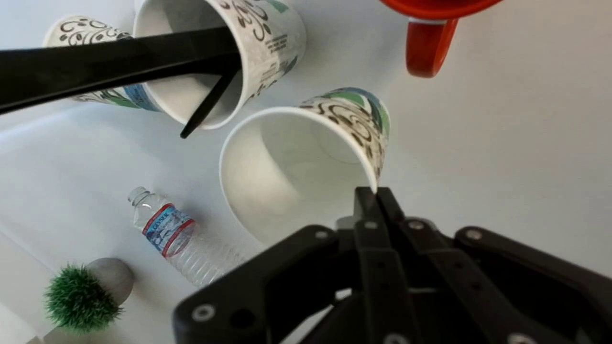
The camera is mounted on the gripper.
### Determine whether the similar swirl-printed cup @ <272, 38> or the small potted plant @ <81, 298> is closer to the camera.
Weighing the similar swirl-printed cup @ <272, 38> against the small potted plant @ <81, 298> for camera distance, the nearer is the similar swirl-printed cup.

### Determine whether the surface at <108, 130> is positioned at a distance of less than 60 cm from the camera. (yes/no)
Yes

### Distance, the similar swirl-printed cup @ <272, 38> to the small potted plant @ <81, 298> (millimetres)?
Taking depth into account, the similar swirl-printed cup @ <272, 38> and the small potted plant @ <81, 298> are 519 mm apart.

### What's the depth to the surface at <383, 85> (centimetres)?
The distance between the lens and the surface at <383, 85> is 28.8 cm.

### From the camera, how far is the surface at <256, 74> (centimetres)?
The z-distance from the camera to the surface at <256, 74> is 22.4 cm.

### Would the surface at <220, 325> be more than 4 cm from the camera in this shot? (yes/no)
Yes

